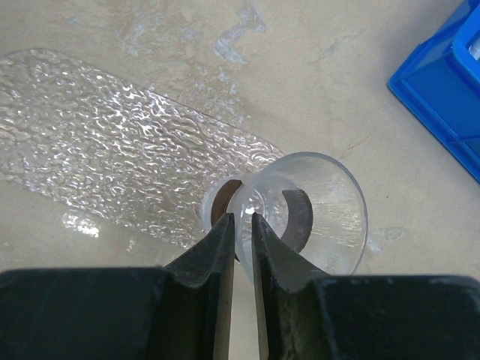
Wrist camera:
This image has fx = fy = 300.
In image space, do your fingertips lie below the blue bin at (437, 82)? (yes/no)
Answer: Yes.
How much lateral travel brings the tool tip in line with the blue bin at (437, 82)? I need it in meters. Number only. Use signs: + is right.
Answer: 0.159
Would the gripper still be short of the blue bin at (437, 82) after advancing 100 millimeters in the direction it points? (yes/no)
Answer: Yes.
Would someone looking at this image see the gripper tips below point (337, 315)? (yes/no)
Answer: No.
